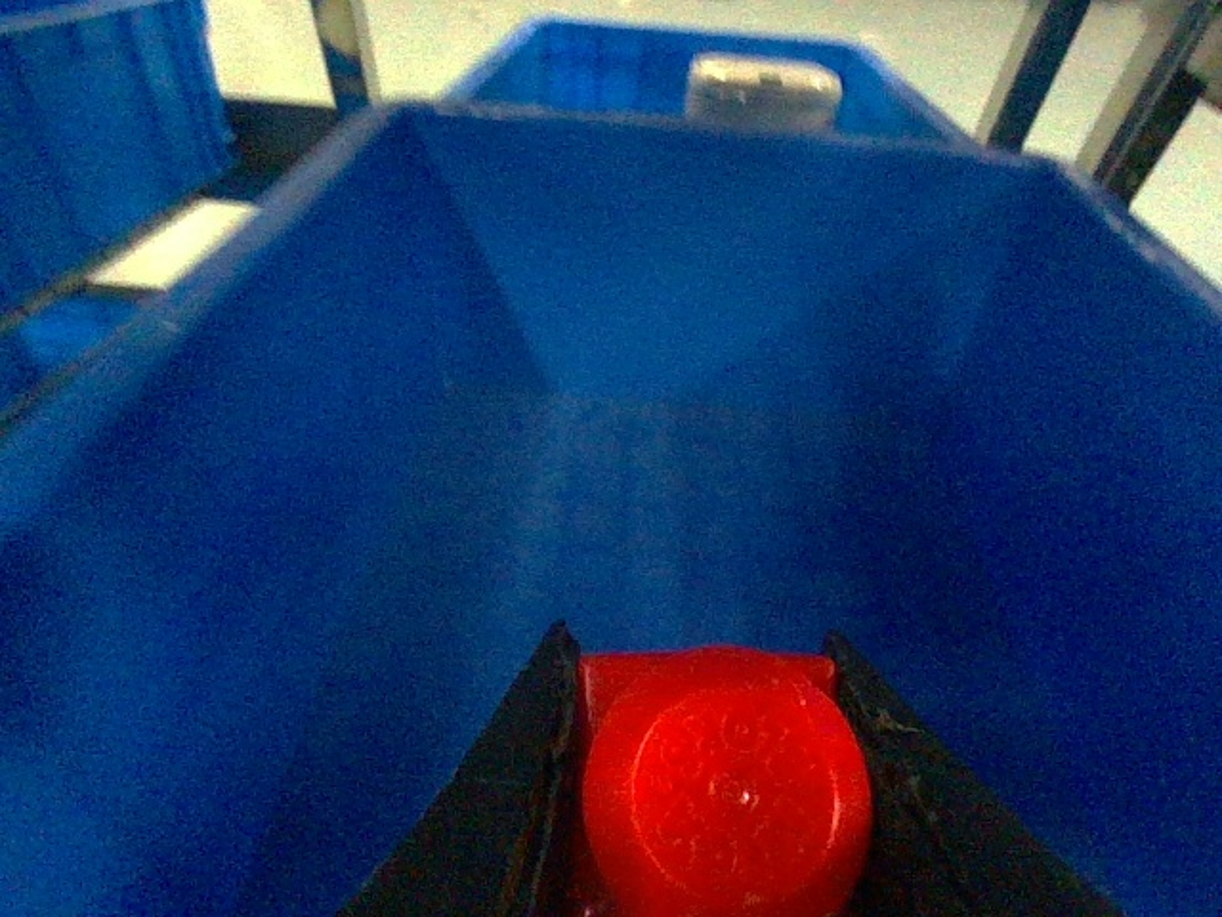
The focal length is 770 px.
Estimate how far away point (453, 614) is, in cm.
36.3
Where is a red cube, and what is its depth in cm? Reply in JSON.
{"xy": [722, 774], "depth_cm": 7.0}
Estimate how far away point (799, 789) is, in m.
0.070
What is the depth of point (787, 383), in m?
0.492
